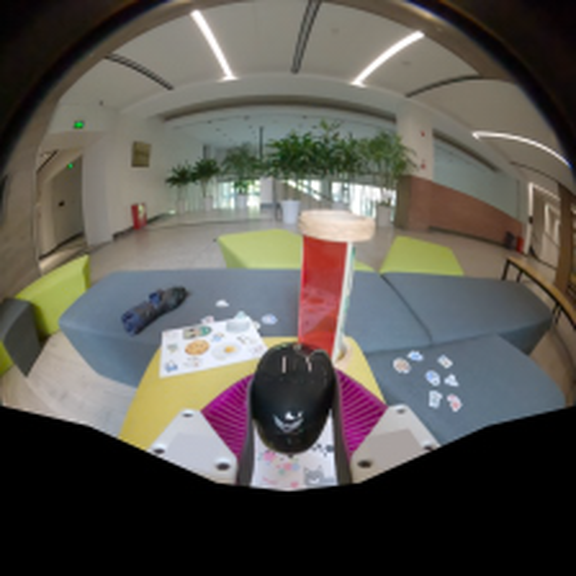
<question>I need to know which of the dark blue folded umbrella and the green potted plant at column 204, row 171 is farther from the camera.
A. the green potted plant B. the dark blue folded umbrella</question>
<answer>A. the green potted plant</answer>
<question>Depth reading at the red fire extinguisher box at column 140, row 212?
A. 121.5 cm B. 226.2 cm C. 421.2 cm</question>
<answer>C. 421.2 cm</answer>
